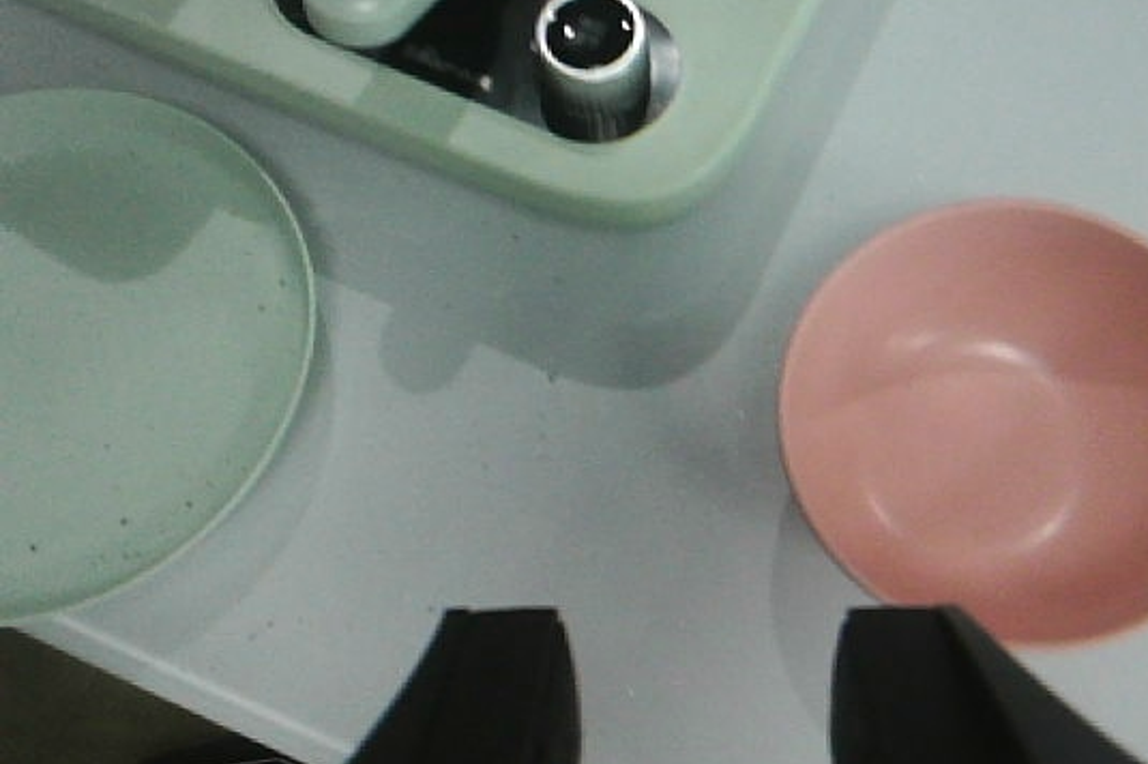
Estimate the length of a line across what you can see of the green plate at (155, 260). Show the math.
True span ≈ 15.8 cm
Opposite edges: (157, 104), (157, 565)
Span in pixels = 565 - 104 = 461 px
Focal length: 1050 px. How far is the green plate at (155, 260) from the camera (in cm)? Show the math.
Depth = focal length * true span / span in pixels = 1050 * 15.8 / 461 = 36.0 cm
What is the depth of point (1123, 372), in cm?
32.4
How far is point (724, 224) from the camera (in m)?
0.381
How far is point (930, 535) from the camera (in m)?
0.339
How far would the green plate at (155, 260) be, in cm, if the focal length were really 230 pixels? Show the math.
Depth = focal length * true span / span in pixels = 230 * 15.8 / 461 = 7.9 cm
